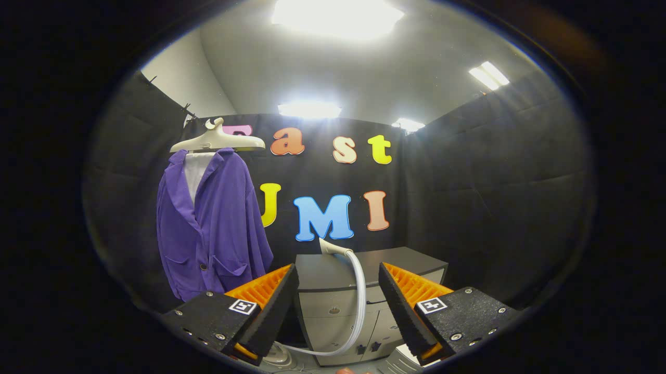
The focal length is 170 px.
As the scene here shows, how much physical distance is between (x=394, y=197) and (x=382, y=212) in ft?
0.511

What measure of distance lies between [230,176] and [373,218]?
900 mm

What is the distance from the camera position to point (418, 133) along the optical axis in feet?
3.606

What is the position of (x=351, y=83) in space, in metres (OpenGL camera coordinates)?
(0.244, 2.338, -2.531)

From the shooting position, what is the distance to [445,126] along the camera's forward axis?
831 mm

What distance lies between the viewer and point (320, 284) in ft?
1.296

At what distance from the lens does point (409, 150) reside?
120.9cm

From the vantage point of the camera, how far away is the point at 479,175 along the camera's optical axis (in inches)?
25.05

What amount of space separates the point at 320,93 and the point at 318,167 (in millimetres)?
2816

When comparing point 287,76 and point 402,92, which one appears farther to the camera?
point 402,92

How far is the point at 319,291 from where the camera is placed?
1.204 feet

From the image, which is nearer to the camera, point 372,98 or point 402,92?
point 402,92

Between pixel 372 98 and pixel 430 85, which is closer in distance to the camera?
pixel 430 85

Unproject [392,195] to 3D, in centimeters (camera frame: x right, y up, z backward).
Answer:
(37.7, -1.0, -115.6)

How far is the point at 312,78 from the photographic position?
2.408 m

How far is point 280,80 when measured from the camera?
2.390 meters

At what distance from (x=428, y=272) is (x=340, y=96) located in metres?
3.626

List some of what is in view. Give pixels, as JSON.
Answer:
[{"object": "steamer hose", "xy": [361, 296]}]
